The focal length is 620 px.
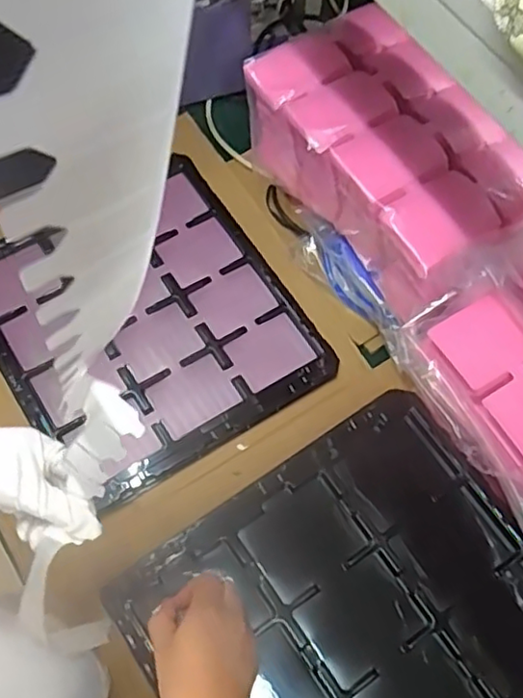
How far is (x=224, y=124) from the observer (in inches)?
35.31

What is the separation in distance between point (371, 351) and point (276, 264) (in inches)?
6.23

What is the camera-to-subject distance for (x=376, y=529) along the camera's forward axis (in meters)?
0.540

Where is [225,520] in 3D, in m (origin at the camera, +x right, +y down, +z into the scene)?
(-0.031, 0.151, 0.532)

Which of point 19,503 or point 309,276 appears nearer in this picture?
point 19,503

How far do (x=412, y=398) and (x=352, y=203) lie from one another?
0.200 m

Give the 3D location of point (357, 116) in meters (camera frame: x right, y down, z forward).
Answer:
(0.093, -0.222, 0.620)

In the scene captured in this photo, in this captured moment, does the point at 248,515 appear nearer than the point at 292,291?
Yes

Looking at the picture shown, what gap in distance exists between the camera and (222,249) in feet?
2.579

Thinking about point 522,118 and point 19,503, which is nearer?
point 522,118

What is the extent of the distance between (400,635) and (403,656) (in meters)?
0.016

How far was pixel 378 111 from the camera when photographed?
0.620m

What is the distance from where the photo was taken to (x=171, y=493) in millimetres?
661

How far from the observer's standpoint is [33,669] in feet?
1.322

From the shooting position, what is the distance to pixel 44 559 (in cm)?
43.9

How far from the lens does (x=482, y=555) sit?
1.741ft

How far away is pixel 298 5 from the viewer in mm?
872

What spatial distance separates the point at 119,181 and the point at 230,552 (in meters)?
0.466

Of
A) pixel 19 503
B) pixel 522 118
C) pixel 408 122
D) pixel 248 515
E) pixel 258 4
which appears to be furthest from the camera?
pixel 258 4

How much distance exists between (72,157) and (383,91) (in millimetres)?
600

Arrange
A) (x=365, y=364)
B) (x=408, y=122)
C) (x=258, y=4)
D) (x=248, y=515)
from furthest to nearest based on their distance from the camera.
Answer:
(x=258, y=4) > (x=365, y=364) > (x=408, y=122) > (x=248, y=515)

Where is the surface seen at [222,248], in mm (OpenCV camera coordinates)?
(-49, -123, 788)

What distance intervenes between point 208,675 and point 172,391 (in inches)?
13.61
